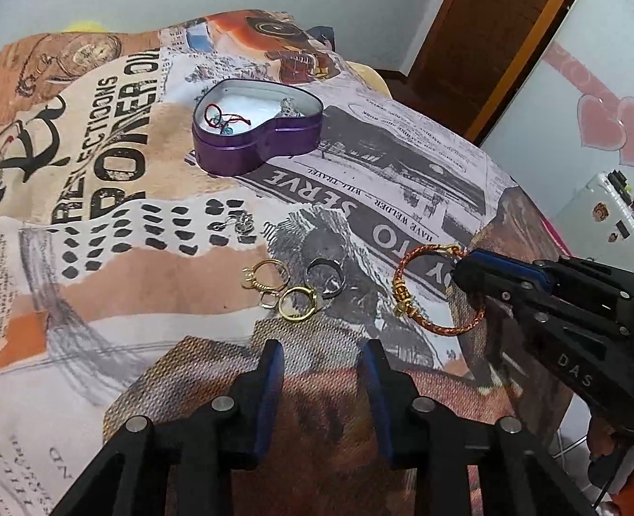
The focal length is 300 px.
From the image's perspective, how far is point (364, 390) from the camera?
0.118 meters

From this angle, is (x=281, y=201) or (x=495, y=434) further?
(x=281, y=201)

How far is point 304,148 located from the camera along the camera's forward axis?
21.8 centimetres

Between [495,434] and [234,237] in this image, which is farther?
[234,237]

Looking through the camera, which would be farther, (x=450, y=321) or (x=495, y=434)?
(x=450, y=321)

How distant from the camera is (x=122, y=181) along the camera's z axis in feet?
0.552

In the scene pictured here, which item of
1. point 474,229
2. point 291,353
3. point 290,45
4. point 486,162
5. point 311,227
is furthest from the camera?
point 290,45

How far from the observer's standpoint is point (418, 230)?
0.609 ft

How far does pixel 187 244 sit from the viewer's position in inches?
5.99

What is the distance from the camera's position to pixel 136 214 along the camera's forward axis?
0.479 ft

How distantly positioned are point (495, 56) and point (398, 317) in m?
1.947

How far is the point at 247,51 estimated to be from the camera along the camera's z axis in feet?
1.477

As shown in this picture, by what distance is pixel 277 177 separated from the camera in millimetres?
197

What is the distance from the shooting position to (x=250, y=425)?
0.070 meters

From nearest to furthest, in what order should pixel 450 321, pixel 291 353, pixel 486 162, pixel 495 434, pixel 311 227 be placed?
pixel 495 434 < pixel 291 353 < pixel 450 321 < pixel 311 227 < pixel 486 162

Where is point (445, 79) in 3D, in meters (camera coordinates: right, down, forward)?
(0.856, -1.232, 1.600)

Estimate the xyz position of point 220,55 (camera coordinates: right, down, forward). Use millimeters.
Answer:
(-124, -262, 298)

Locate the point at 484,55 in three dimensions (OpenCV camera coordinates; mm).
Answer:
(1016, -1275, 1275)

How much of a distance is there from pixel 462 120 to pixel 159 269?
204.0 centimetres

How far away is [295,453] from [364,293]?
3.50 inches

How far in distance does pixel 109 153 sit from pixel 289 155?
0.452ft

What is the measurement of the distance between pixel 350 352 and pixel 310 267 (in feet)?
0.167

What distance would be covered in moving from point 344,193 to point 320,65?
333 millimetres
